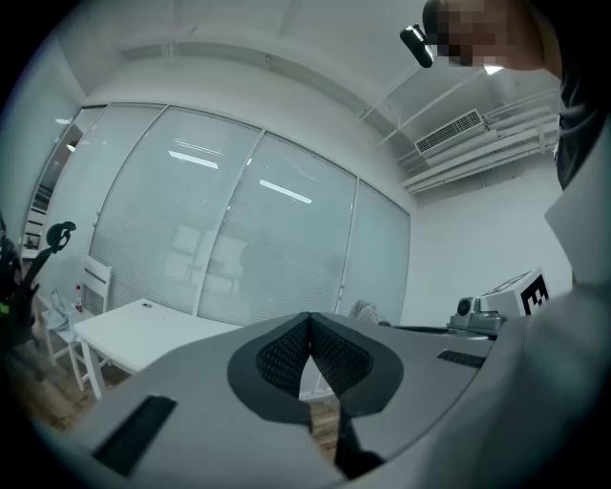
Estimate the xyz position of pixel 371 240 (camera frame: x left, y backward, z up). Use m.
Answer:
(-0.701, -1.480, 0.040)

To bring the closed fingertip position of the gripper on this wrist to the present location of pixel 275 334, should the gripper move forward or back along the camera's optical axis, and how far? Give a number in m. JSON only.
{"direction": "back", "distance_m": 0.040}

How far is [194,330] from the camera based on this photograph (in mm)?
597

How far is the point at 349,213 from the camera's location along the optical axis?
1.397m

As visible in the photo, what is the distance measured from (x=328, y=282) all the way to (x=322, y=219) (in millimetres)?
555

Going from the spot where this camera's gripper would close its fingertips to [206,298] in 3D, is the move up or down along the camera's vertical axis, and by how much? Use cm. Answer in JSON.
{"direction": "down", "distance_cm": 31.7}

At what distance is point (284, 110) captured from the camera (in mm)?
1236

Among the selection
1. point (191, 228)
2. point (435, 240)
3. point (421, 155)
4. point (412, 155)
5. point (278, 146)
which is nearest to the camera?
point (191, 228)

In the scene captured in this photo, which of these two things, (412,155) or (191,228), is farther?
(412,155)

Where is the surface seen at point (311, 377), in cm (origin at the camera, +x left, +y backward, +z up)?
(-4.0, -94.9, -112.2)

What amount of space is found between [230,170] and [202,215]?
412 mm

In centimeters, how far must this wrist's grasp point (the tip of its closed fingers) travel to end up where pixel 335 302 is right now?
122.5

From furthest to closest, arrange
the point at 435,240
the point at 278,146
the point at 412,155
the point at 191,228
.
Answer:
the point at 412,155, the point at 435,240, the point at 278,146, the point at 191,228

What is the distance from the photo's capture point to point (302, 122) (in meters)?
1.302

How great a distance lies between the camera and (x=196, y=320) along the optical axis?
27.92 inches

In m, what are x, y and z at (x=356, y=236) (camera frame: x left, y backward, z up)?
(-0.495, -1.392, 0.075)

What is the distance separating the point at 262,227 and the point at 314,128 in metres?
1.283

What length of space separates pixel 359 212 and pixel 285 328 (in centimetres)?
153.0

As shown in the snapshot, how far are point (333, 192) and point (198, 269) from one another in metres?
1.310

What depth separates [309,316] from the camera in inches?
3.95

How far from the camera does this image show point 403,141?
1.824 metres

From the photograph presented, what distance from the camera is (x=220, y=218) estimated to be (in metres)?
0.925

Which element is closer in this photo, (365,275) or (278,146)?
(278,146)

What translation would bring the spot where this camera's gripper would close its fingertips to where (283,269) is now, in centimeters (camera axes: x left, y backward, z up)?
(18.8, -95.8, -14.3)

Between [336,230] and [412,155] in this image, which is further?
[412,155]

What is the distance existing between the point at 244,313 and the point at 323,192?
1.204 m

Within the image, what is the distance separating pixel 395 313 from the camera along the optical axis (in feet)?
5.061
